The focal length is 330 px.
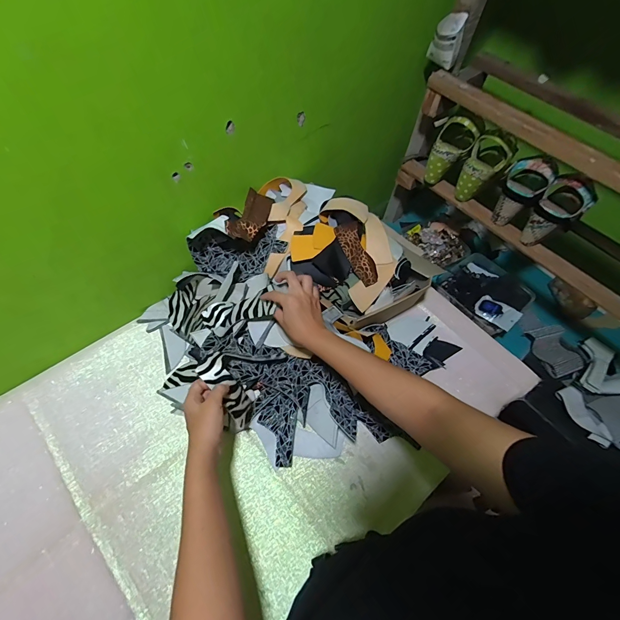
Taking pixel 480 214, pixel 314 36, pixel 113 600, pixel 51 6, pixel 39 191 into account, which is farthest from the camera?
pixel 480 214

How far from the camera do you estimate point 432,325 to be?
0.712m

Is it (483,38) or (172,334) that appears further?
(483,38)

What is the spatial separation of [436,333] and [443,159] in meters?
0.382

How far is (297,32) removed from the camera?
1.670ft

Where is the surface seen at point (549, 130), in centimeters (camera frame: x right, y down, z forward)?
(43.1, -32.2, 59.4)

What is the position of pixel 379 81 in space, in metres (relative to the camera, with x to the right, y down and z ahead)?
(0.159, -0.521, 0.755)

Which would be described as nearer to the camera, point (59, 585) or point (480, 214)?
point (59, 585)

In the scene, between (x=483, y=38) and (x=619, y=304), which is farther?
(x=483, y=38)

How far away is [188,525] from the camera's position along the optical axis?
361 millimetres

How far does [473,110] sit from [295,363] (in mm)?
614

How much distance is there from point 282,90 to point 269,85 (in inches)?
1.10

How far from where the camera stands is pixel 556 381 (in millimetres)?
806

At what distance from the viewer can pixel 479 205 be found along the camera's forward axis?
761mm

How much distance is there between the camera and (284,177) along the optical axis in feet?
2.160

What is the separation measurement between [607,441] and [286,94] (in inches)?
38.79

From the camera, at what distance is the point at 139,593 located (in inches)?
18.32

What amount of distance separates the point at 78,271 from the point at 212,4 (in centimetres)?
41.3

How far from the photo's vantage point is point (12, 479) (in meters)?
0.524

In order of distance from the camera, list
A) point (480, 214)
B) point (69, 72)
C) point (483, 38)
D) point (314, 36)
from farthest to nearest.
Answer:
1. point (483, 38)
2. point (480, 214)
3. point (314, 36)
4. point (69, 72)

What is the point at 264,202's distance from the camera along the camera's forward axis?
2.092ft

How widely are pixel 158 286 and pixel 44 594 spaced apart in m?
0.496

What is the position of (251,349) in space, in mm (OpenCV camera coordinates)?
(-109, 74, 612)
